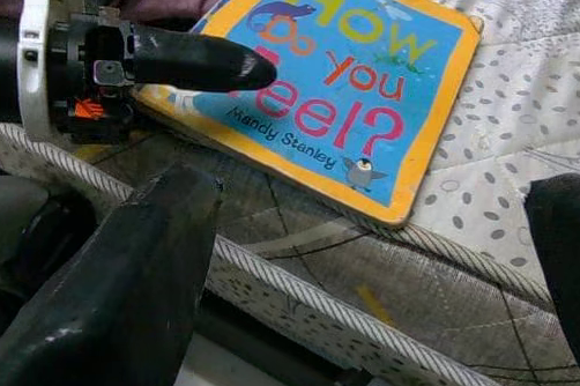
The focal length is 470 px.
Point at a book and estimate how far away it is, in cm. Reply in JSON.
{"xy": [372, 58], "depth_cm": 30.4}
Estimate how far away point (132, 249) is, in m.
0.063
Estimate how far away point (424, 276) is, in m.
0.248
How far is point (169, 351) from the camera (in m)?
0.073
